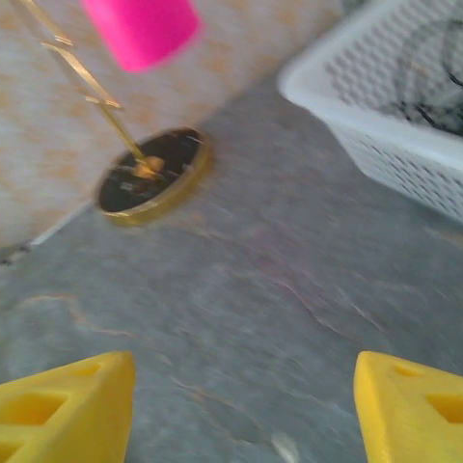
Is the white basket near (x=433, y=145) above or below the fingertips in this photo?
above
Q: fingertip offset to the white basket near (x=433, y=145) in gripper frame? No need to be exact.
3 inches to the right; 1 inch up; 4 inches forward
